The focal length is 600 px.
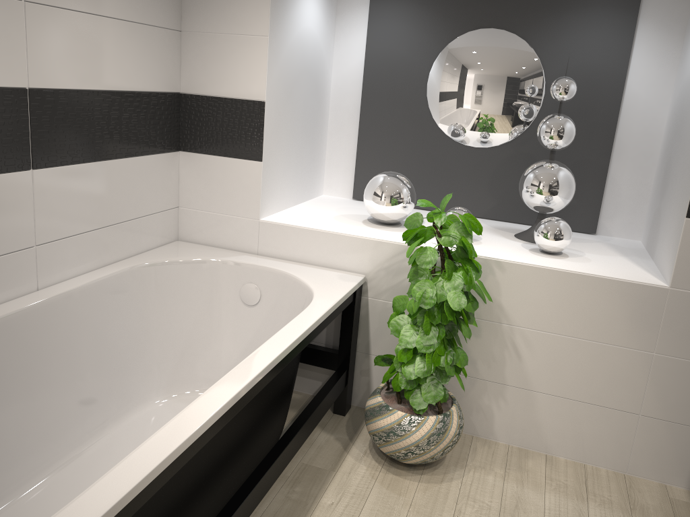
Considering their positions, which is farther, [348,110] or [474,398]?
[348,110]

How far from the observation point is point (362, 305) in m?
2.78

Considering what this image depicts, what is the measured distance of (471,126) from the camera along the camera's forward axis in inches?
127

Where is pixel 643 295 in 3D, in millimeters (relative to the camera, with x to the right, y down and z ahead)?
(1188, 227, 2374)

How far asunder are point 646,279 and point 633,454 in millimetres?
752

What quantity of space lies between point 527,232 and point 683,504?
1.30 meters

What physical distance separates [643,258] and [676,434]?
771 mm

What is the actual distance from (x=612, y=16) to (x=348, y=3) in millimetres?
1376

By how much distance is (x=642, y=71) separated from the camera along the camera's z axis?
9.69 ft

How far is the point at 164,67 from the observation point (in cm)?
272

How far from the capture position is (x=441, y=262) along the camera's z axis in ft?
7.93

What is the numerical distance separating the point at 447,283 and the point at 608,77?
1511mm

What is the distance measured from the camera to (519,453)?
104 inches

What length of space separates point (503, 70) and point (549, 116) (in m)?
0.44

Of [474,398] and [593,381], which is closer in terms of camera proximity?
[593,381]

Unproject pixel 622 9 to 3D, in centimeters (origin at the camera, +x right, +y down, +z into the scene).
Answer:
(135, -111, 290)

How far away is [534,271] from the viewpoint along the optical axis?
2.49 m

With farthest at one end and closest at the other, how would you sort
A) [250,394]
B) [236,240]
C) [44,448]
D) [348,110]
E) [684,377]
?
[348,110]
[236,240]
[684,377]
[44,448]
[250,394]

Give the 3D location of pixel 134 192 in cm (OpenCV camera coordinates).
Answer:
(-94, -21, 265)

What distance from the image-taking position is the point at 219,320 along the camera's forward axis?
2.82 metres

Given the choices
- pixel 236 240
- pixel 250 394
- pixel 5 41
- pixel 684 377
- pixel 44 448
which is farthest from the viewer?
pixel 236 240

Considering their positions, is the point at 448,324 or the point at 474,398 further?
the point at 474,398

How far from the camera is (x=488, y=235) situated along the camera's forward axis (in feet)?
9.68
